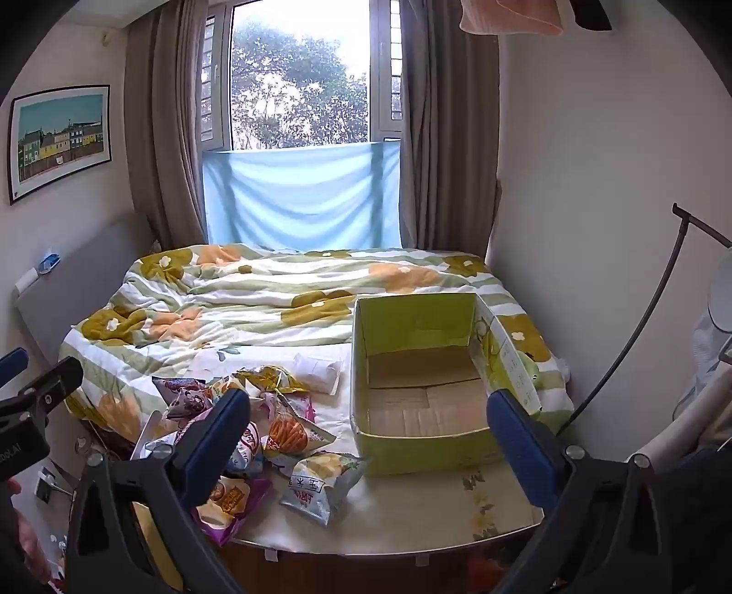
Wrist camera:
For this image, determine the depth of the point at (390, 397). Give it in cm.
around 48.0 cm
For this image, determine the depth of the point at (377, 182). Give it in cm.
around 151.6 cm
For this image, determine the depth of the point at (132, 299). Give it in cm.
around 89.1 cm
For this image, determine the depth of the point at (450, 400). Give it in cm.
around 46.6 cm
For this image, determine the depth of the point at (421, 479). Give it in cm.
around 35.1 cm
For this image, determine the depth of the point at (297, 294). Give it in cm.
around 108.8 cm
